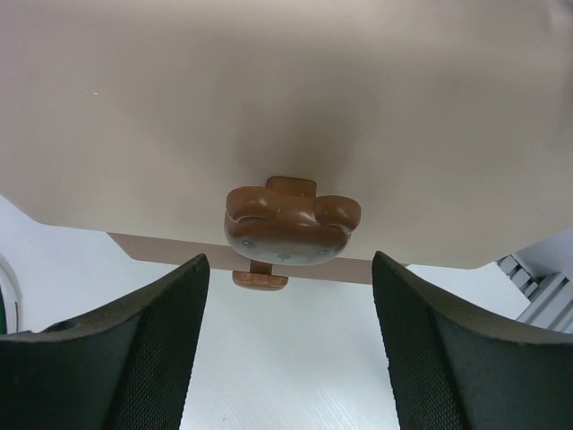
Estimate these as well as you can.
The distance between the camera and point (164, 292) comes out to 4 inches.
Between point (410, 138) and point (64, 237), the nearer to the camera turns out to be point (410, 138).
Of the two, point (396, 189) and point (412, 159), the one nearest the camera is point (412, 159).
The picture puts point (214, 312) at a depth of 19 inches.
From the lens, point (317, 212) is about 5 inches away.
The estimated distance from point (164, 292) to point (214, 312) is 16 inches.
